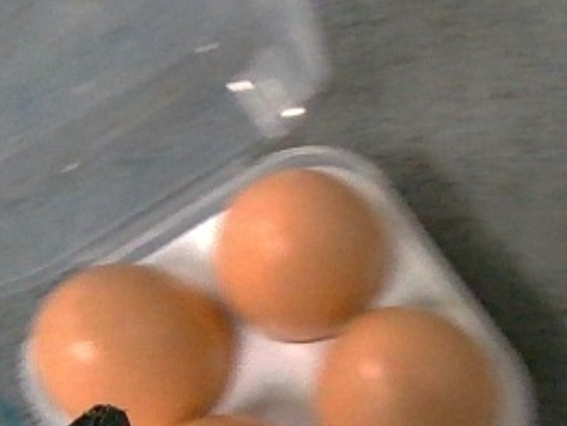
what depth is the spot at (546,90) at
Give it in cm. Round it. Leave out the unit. 27
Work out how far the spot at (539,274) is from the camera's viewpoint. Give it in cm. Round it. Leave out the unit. 24
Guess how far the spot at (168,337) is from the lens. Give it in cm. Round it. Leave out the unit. 21
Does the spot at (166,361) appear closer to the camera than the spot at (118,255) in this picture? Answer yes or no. Yes.
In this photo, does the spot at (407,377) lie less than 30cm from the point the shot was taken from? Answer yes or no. Yes.
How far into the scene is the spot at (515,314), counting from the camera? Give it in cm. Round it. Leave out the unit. 24
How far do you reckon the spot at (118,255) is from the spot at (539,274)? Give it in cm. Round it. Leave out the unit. 13
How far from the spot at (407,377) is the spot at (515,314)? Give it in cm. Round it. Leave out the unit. 6
